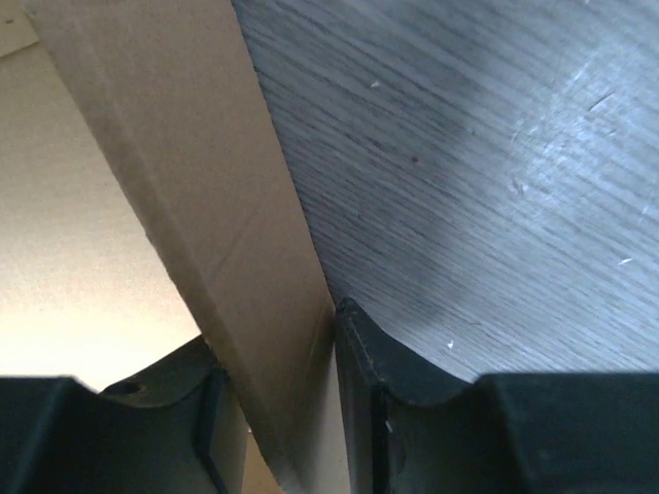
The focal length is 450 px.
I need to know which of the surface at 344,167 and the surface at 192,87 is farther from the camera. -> surface at 344,167
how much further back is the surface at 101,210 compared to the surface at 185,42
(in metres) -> 0.057
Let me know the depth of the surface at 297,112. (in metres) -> 0.121
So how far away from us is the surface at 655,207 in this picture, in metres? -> 0.112
